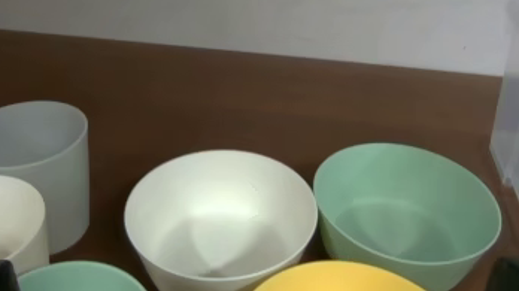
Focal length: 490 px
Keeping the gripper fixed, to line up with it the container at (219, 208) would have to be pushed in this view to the right.
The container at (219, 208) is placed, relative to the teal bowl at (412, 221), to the left in this shot.
